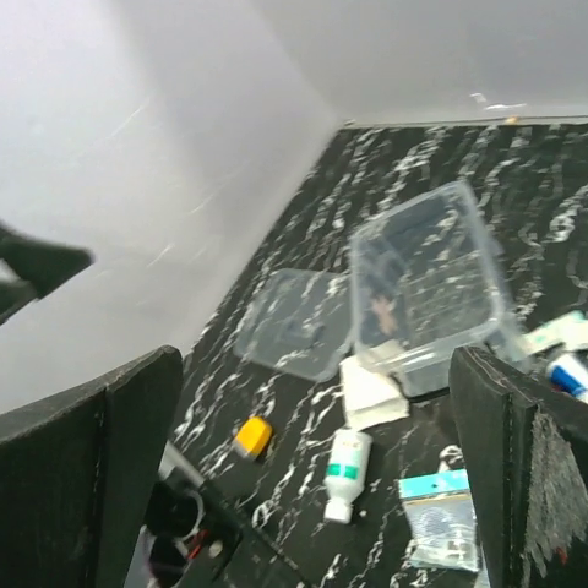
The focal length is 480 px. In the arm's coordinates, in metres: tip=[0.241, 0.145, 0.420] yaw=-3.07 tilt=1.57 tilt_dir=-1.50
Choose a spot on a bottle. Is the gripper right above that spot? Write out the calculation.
Bottle: at (344, 480)
Spot straight below the gripper: (586, 563)
Offset right in the picture ≈ -0.220 m
Offset up in the picture ≈ 0.104 m
Picture right, in the arm's axes = (cos(yaw), sin(yaw)) = (cos(-3.07), sin(-3.07)) = (-0.997, -0.072)
Picture up, in the arm's axes = (-sin(yaw), cos(yaw)) = (0.072, -0.997)
Move = offset right × picture right + offset up × picture up = -0.220 × (-0.997, -0.072) + 0.104 × (0.072, -0.997) = (0.227, -0.088) m
New position = tip + move = (0.241, 0.145) + (0.227, -0.088) = (0.468, 0.057) m
Length of the move = √(0.227² + (-0.088)²) = 0.243 m
Lined up (within 0.02 m)? 0.243 ≥ 0.02, so no
